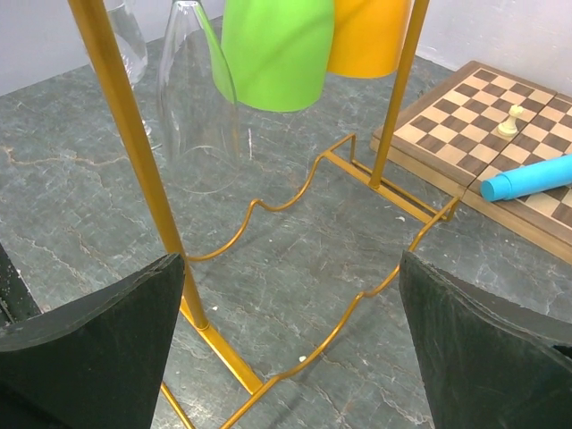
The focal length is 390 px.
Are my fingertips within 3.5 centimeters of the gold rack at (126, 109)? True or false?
False

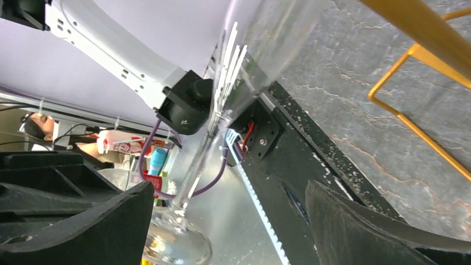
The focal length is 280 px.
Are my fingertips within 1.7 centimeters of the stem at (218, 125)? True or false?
False

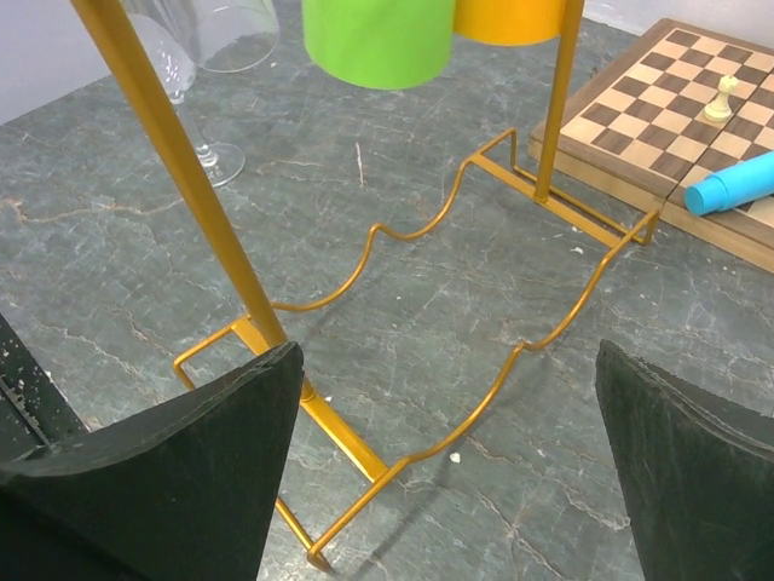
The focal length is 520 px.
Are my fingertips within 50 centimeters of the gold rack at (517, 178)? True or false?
True

